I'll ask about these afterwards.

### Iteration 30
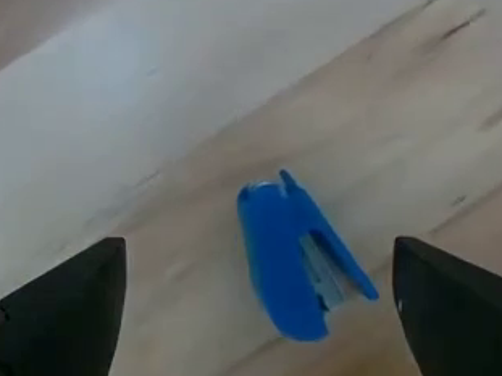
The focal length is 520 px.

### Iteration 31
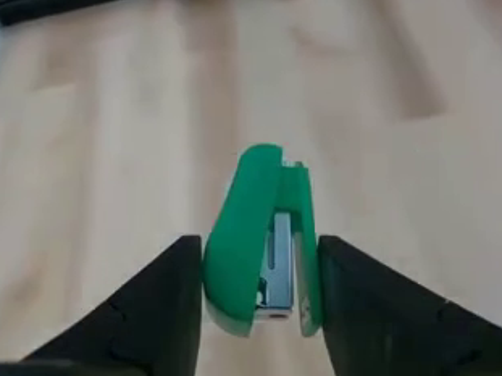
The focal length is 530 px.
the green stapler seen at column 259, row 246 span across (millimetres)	22
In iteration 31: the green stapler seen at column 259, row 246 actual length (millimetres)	36
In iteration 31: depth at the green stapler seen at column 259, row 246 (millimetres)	99
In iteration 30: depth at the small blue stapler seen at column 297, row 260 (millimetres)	124
